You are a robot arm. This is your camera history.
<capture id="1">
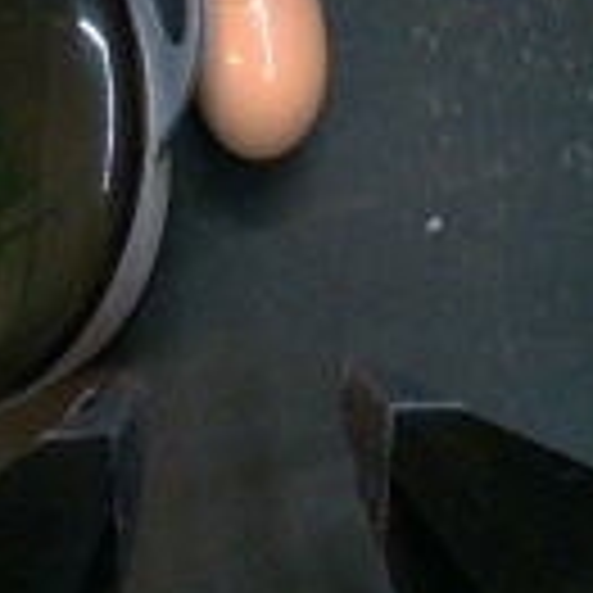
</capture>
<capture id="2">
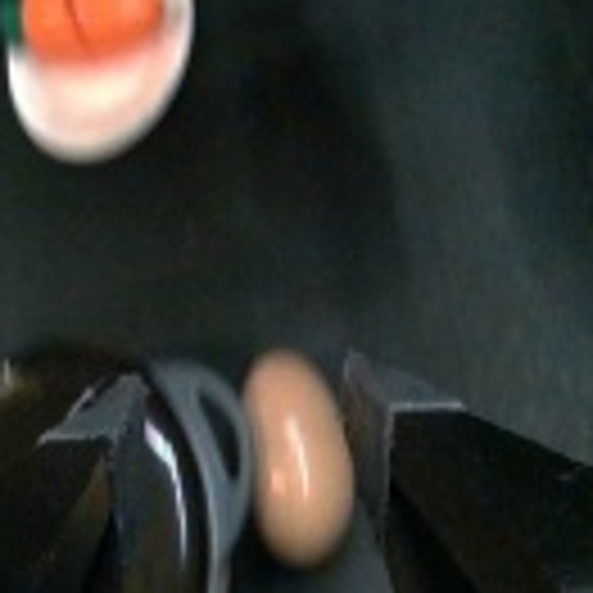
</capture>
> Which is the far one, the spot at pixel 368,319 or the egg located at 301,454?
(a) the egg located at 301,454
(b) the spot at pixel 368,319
b
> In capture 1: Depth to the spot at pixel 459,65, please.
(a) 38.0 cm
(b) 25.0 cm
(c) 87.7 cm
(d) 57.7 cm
b
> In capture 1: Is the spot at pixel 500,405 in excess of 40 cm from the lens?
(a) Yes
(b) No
b
